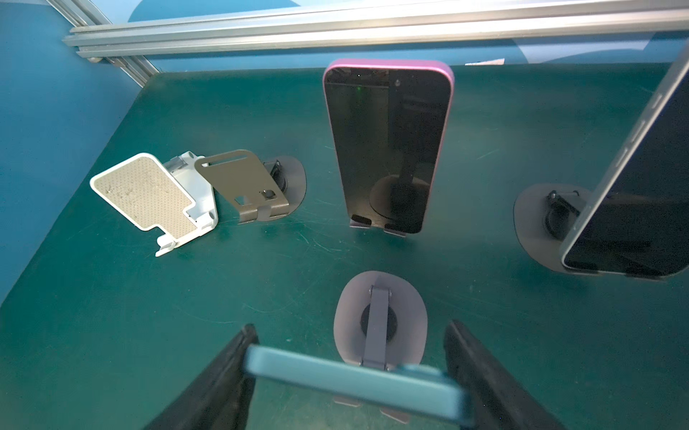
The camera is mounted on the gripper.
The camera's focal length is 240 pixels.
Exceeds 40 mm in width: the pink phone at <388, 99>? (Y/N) Y
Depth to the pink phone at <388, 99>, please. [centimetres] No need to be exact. 13
